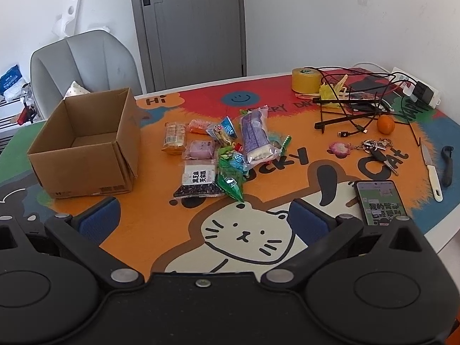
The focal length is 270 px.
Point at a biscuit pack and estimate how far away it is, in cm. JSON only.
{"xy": [175, 138], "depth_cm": 48.7}
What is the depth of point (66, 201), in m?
0.397
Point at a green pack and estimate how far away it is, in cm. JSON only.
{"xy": [231, 182], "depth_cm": 36.6}
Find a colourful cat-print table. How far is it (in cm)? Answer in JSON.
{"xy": [160, 221], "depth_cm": 35.6}
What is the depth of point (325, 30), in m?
1.060
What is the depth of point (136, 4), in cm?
180.0
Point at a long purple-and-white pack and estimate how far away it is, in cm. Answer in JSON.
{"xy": [254, 136], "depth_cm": 42.4}
